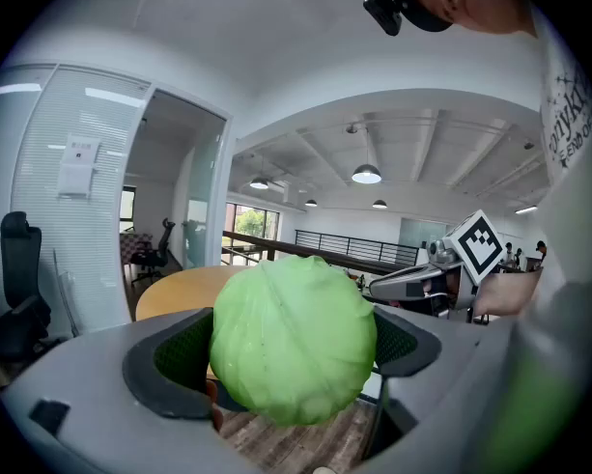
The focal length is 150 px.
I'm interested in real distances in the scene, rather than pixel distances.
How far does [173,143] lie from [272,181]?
3.105 metres

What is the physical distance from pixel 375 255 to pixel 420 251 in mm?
1903

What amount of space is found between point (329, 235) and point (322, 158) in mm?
3626

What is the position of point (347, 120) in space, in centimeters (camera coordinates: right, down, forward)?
(106.3, -240.9, 245.7)

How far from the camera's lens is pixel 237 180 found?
4585mm

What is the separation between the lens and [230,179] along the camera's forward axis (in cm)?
436.9

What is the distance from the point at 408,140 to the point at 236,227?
640.3 cm

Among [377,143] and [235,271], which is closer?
[235,271]

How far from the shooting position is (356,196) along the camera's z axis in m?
6.170

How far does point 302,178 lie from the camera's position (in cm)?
583.7

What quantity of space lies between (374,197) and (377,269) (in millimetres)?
6145

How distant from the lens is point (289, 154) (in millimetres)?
4309

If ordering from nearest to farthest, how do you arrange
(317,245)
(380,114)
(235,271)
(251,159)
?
(235,271) → (380,114) → (251,159) → (317,245)

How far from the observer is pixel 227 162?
1.507 metres

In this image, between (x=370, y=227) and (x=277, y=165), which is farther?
(x=370, y=227)

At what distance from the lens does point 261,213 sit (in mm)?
6437

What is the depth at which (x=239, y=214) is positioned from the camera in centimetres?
563.6

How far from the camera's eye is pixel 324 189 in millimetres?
6841

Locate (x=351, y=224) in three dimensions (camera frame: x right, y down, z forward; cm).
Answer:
(250.1, -57.3, 640.1)

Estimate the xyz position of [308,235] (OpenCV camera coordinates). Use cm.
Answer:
(63.9, -9.8, 738.0)

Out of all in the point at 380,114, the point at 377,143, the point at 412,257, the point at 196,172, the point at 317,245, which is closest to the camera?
the point at 196,172

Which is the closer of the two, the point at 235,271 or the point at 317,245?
the point at 235,271

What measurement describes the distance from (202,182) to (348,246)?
615.3 cm
